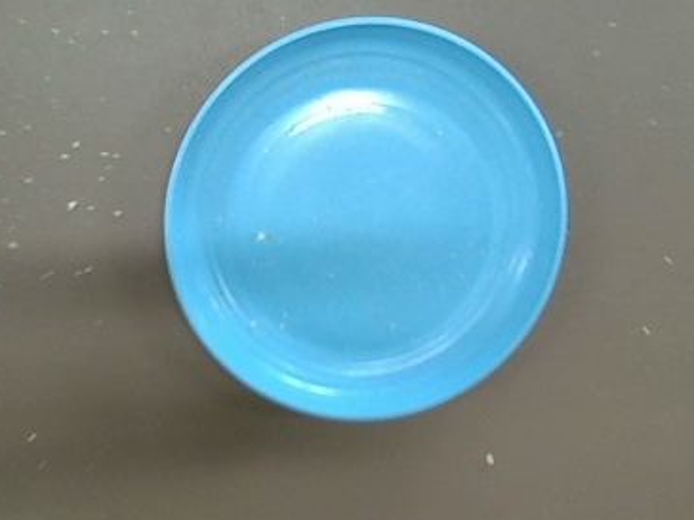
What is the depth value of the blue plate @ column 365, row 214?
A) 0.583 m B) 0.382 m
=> B) 0.382 m
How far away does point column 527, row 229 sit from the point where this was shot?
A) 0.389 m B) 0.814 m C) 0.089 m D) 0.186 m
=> A) 0.389 m
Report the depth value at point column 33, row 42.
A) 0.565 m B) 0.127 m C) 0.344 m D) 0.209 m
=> C) 0.344 m
